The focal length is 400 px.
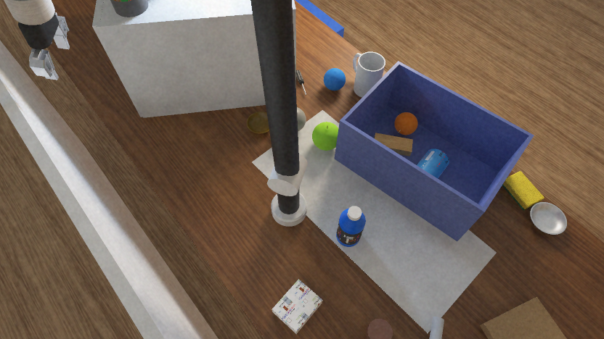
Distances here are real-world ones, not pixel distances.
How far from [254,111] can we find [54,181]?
647 mm

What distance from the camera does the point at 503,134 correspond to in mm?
997

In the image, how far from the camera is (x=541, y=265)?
0.962 meters

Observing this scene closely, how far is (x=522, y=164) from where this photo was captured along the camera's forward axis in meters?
2.018

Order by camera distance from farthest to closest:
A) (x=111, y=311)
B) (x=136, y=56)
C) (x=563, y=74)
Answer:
(x=563, y=74)
(x=111, y=311)
(x=136, y=56)

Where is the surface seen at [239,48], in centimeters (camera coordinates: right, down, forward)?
(-15.5, -30.2, 101.8)

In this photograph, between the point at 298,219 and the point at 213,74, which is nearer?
the point at 298,219

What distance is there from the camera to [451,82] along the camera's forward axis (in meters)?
2.300

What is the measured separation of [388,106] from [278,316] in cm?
67.8

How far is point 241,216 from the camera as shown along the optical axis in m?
1.023

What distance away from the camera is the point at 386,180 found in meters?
1.011

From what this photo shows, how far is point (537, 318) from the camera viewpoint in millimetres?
874

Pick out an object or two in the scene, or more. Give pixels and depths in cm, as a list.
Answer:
- bottle (351,227): 89.5 cm
- bowl (258,122): 117.2 cm
- sponge (522,190): 104.0 cm
- mug (365,75): 115.3 cm

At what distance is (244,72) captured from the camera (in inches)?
42.78

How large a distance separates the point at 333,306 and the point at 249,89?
0.626 meters

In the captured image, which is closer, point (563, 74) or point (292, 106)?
point (292, 106)

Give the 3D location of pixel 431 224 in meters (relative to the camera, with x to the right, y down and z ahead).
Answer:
(0.326, 0.140, 1.013)

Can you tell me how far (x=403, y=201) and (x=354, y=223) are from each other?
203 mm
